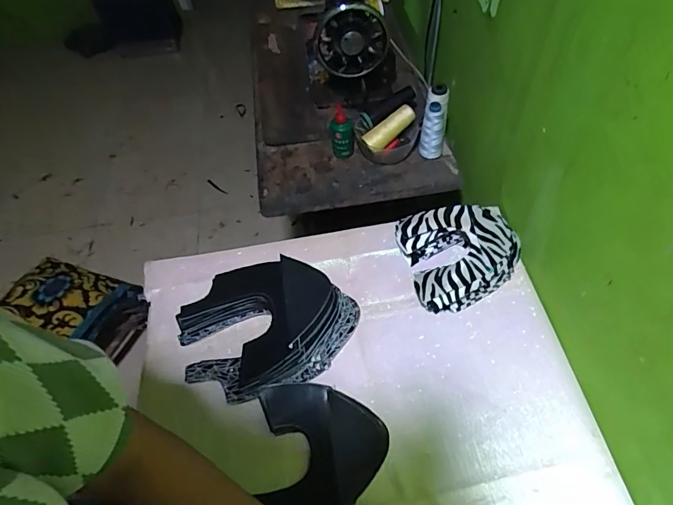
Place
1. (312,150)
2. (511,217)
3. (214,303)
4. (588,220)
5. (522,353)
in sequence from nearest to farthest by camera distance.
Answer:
1. (588,220)
2. (522,353)
3. (214,303)
4. (511,217)
5. (312,150)

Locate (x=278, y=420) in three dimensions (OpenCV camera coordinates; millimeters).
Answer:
(-75, 220, 589)

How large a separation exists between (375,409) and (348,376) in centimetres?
5.9

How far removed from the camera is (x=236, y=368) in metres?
0.647

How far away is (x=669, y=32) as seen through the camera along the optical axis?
0.362 m

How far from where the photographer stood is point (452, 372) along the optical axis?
2.069 ft

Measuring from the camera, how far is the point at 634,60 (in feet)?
1.353

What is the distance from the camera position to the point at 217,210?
6.092ft

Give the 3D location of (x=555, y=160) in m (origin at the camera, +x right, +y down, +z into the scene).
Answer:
(0.313, -0.132, 0.609)

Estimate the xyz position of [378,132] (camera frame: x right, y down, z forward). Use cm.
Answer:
(8.2, -23.4, 86.0)

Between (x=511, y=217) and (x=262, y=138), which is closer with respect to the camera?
(x=511, y=217)

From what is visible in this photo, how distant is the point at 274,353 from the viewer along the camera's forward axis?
2.127ft

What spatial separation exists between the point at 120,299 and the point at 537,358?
43.19 inches

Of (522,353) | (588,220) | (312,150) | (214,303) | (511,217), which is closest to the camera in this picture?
(588,220)

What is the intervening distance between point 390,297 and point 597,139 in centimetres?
36.8

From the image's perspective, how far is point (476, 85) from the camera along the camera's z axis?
0.853 metres

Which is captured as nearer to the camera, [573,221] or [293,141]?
[573,221]

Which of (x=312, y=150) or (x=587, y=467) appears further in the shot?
(x=312, y=150)

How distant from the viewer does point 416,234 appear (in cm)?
70.0

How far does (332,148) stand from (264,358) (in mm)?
439

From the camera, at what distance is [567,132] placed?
0.562 metres

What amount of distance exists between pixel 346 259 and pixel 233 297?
191mm

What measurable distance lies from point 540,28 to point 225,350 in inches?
25.63
